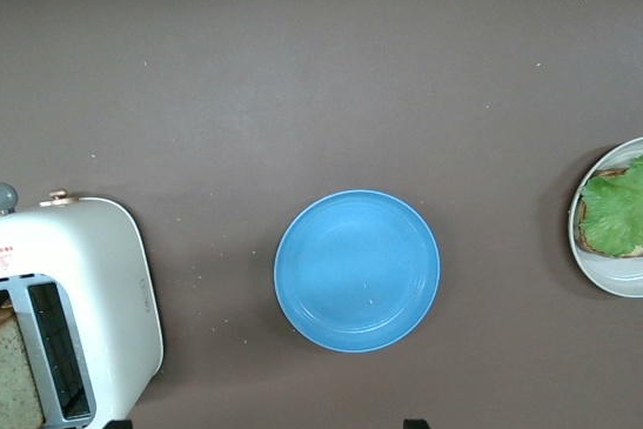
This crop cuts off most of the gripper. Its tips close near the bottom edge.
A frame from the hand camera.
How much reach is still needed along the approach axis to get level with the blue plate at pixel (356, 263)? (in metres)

~0.394 m

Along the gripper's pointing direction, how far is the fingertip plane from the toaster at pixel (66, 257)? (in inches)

~8.8 in

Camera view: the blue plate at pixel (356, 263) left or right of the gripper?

Right

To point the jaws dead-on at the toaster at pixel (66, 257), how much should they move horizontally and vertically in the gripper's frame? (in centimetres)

18.7 cm to the left and 4.1 cm up

